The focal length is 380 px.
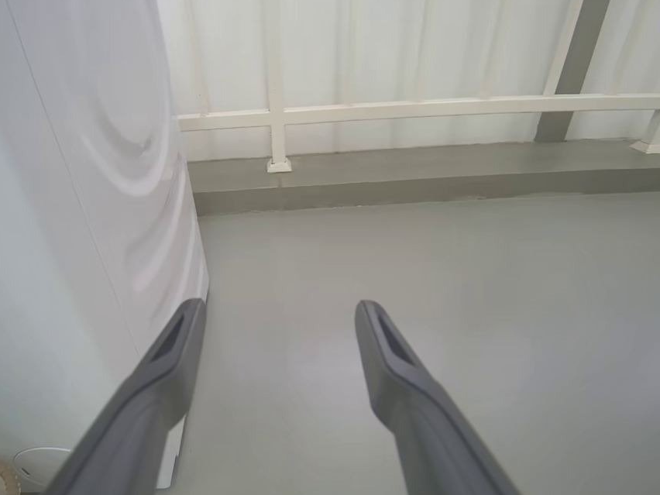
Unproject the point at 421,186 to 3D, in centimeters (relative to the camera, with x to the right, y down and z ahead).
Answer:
(24.6, -16.7, 112.9)

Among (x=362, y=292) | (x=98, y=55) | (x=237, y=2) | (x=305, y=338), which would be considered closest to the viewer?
(x=98, y=55)

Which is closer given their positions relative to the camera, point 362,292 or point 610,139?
point 362,292

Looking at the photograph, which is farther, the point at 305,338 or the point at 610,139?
the point at 610,139

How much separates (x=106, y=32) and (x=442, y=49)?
0.981 meters

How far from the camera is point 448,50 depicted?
3.678 ft

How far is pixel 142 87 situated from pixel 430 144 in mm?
1075

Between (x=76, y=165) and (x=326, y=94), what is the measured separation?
3.235ft

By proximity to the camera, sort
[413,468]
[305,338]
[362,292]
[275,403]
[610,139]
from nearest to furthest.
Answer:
[413,468], [275,403], [305,338], [362,292], [610,139]

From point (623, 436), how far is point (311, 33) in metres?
1.082

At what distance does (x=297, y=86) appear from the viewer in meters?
1.133

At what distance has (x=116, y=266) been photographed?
1.053 ft

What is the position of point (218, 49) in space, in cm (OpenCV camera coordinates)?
(-30.6, -54.0, 104.6)

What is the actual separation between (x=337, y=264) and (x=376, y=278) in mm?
96

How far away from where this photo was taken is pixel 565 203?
115.0 centimetres

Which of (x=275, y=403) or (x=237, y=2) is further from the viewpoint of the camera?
(x=237, y=2)

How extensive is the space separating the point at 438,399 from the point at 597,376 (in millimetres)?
703

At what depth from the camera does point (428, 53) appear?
1115 millimetres

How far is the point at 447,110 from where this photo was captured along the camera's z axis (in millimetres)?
1163

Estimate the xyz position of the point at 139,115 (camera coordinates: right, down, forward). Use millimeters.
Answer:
(-216, -151, 415)

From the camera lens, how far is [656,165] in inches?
47.95

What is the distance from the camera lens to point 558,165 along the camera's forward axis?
1215 millimetres

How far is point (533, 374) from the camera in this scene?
63.2 centimetres
